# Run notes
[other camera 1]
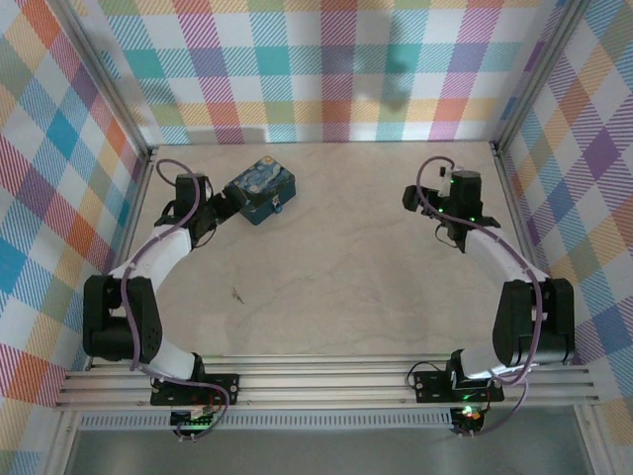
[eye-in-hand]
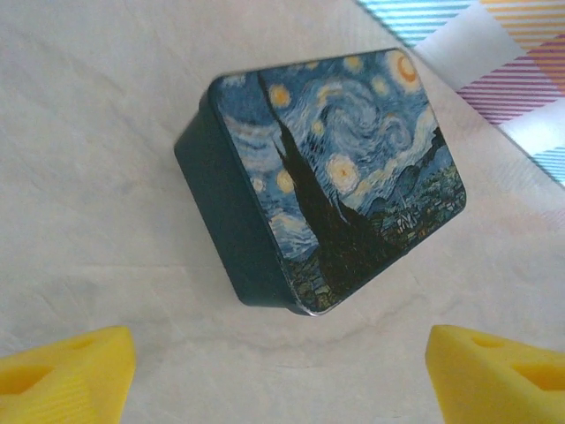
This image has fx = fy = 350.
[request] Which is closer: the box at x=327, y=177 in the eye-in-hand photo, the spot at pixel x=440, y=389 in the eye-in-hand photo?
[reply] It's the spot at pixel x=440, y=389 in the eye-in-hand photo.
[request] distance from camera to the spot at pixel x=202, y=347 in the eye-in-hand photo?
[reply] 21.1 cm.
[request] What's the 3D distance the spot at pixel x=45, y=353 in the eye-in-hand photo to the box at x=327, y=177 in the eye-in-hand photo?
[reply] About 14.8 cm apart.
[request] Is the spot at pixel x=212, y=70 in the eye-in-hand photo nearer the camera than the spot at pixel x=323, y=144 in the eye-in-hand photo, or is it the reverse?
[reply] The spot at pixel x=323, y=144 in the eye-in-hand photo is closer.
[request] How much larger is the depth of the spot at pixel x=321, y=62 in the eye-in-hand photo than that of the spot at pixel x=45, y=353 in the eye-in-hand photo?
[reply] It's 13.1 cm farther away.
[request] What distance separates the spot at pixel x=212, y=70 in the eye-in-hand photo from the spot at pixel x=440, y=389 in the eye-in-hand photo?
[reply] I'd say 24.2 cm.
